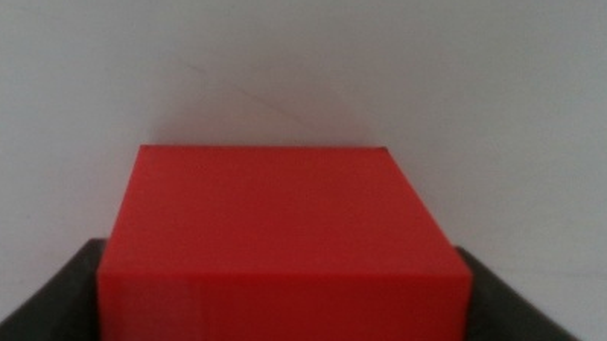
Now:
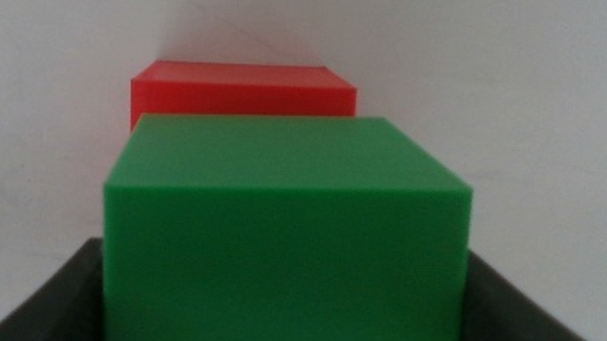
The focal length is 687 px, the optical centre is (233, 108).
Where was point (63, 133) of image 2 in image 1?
[14, 250]
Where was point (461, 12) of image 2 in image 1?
[571, 56]
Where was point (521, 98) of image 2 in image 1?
out of view
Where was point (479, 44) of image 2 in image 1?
[596, 99]
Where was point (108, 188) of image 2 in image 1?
moved
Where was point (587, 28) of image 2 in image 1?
out of view
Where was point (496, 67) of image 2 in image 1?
out of view
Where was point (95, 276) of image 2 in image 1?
on the gripper
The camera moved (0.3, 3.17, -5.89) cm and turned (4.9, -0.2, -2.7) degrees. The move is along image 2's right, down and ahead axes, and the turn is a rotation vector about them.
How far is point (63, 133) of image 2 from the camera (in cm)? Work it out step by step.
Same point in image 1: (14, 250)
Lens distortion: small
With the camera's turn undone = (14, 250) rotated by (-4.9, 0.2, 2.7) degrees = (4, 302)
Parallax in y = 302 - 133 = 169 px
Pixels from centre = 302 - 108 = 194 px
Depth = (focal length * move down - pixels from centre * move ahead) / parallax = (687 * 3.17 - 194 * (-5.89)) / 169 = (2177.79 - (-1142.66)) / 169 = 3320.45 / 169 = 19.6 cm
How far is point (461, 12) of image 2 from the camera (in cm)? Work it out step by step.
Same point in image 1: (571, 56)
Lens distortion: small
With the camera's turn undone = (571, 56) rotated by (-4.9, 0.2, 2.7) degrees = (574, 131)
Parallax in y = 131 - 12 = 119 px
Pixels from centre = 131 - 108 = 23 px
Depth = (focal length * move down - pixels from centre * move ahead) / parallax = (687 * 3.17 - 23 * (-5.89)) / 119 = (2177.79 - (-135.47)) / 119 = 2313.26 / 119 = 19.4 cm
